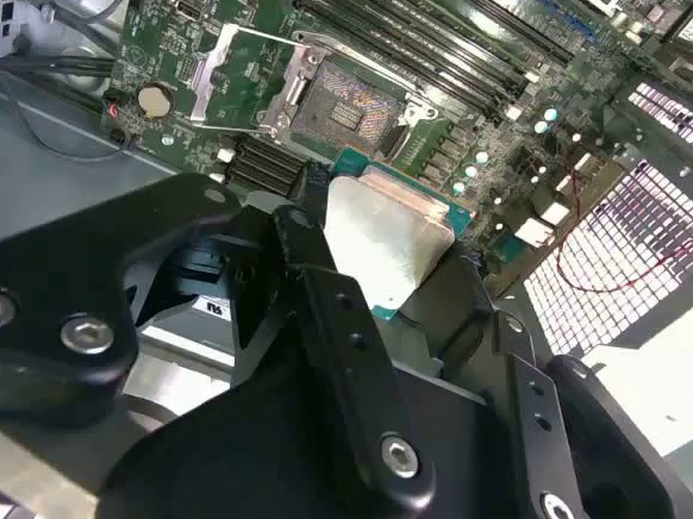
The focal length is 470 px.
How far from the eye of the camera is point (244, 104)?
30.5 cm

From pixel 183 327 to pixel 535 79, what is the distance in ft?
0.779

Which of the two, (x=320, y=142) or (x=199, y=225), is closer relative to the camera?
(x=199, y=225)

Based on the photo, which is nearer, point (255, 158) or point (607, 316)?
point (607, 316)

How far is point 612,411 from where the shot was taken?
10.1 centimetres

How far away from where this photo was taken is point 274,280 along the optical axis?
0.338 feet

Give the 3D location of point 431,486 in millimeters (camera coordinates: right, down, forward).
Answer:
(11, 29, 61)

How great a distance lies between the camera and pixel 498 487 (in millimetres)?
74

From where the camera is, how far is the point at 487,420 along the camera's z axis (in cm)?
8.8

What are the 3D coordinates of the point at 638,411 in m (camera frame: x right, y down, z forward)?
(0.318, 0.165, 0.509)

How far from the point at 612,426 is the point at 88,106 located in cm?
35.3

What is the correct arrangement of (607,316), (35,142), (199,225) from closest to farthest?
(199,225), (607,316), (35,142)

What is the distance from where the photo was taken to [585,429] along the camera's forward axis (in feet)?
0.334

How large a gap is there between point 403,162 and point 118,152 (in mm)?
188

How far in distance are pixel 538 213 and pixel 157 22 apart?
0.270 metres

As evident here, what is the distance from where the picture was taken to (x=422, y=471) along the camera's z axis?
0.062 metres

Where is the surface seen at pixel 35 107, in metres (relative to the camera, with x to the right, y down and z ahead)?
(-0.203, -0.099, 0.304)

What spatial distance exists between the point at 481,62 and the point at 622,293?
0.156 meters

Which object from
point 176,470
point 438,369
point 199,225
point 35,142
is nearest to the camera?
point 176,470

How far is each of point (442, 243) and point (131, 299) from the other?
0.092 meters

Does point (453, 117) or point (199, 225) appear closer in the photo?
point (199, 225)

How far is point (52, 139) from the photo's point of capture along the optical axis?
0.293 m

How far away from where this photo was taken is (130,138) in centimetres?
31.7
